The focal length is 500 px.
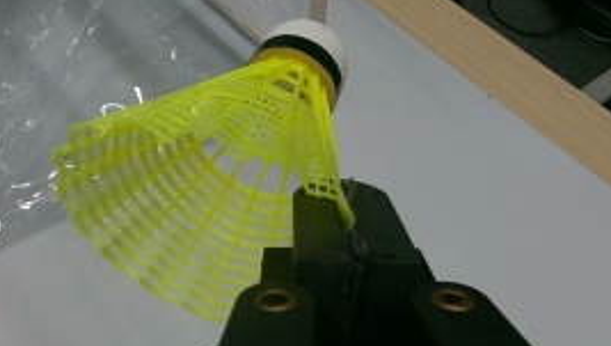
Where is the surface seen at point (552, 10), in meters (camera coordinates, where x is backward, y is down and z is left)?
(-1.590, -0.509, -0.774)

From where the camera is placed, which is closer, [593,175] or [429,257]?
[429,257]

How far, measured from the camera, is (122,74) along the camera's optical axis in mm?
328

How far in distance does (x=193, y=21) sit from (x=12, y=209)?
18.6 centimetres

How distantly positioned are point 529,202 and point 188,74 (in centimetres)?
23.4

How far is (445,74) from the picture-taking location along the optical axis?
368mm

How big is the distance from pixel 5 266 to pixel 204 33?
0.676 feet

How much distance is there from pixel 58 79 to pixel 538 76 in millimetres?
367

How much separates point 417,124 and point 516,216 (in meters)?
0.085

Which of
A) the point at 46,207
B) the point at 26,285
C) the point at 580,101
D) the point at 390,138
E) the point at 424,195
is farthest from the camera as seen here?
the point at 580,101

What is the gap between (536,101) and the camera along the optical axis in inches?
15.66

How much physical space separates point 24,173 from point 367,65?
23.4 centimetres

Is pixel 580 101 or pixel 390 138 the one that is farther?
pixel 580 101

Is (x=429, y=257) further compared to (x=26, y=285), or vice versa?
(x=429, y=257)

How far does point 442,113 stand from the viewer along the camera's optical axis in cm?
34.3

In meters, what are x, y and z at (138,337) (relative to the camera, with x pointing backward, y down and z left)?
(-0.228, 0.077, 0.078)

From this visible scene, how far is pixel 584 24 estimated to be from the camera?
5.137 ft

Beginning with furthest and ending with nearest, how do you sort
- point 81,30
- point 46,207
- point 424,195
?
1. point 81,30
2. point 424,195
3. point 46,207

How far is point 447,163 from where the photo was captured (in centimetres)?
31.6

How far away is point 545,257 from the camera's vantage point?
11.17 inches

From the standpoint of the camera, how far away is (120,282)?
24.3 cm

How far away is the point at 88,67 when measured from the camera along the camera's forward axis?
0.328 metres

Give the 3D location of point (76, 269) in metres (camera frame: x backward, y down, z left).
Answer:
(-0.244, 0.048, 0.115)
